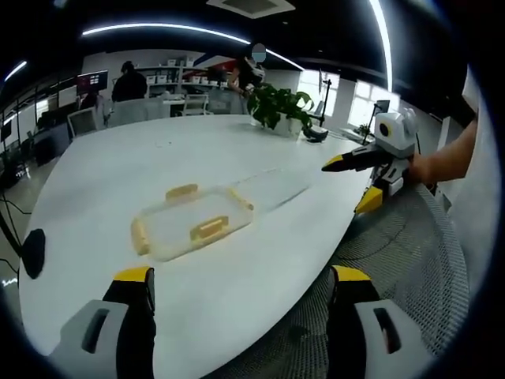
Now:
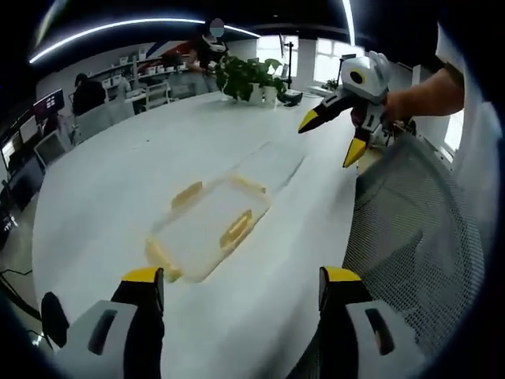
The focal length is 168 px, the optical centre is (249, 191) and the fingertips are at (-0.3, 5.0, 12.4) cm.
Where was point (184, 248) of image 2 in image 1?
[162, 232]
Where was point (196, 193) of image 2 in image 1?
[189, 192]
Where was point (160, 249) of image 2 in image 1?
[143, 228]
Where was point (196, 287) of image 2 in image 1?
[158, 265]
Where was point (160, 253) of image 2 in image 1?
[141, 230]
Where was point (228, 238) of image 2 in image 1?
[198, 233]
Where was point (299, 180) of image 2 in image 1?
[293, 207]
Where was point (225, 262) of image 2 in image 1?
[192, 254]
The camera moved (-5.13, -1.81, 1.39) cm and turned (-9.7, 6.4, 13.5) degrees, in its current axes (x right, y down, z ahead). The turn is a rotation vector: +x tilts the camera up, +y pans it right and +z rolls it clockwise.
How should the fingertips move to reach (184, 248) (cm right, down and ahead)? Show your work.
Same point in image 1: (162, 232)
Lens distortion: too large to triangulate
Depth by eye ~ 19.6 cm
Right of the camera ~ -8.4 cm
Down from the camera ~ 7.4 cm
Offset = (right, down, depth) - fingertips = (-8.4, 7.4, 19.6) - (-0.3, 5.0, 12.4) = (-8.1, 2.4, 7.2) cm
Between the fingers? no
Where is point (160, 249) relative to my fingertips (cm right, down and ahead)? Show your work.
Same point in image 1: (143, 228)
Lens distortion: too large to triangulate
Depth by eye ~ 18.9 cm
Right of the camera ~ -11.7 cm
Down from the camera ~ 7.6 cm
Offset = (right, down, depth) - fingertips = (-11.7, 7.6, 18.9) - (-0.3, 5.0, 12.4) = (-11.4, 2.6, 6.5) cm
Between the fingers? no
